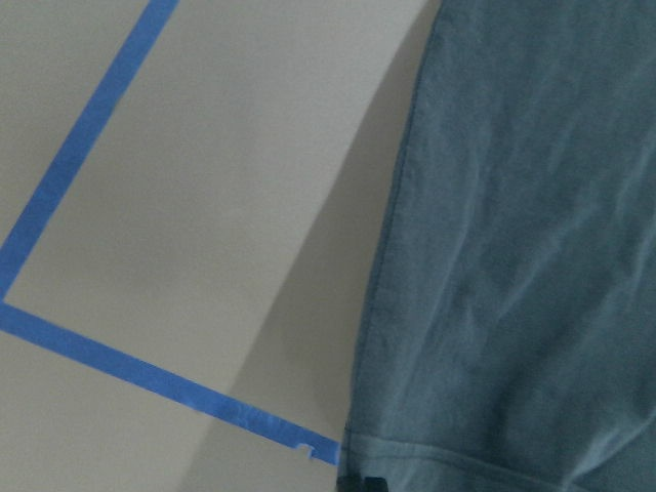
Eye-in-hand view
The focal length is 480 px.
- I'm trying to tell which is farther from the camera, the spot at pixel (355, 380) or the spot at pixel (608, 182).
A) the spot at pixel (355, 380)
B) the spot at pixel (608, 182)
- B) the spot at pixel (608, 182)
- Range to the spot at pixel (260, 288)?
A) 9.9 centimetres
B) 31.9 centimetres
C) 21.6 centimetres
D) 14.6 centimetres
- C) 21.6 centimetres
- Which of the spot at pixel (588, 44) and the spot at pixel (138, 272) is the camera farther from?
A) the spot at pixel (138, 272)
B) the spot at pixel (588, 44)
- B) the spot at pixel (588, 44)
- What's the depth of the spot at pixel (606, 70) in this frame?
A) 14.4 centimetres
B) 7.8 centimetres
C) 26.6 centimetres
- C) 26.6 centimetres
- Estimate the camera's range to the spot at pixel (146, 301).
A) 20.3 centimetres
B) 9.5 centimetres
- A) 20.3 centimetres
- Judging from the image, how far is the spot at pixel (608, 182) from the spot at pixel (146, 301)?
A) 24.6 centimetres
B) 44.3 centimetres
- A) 24.6 centimetres
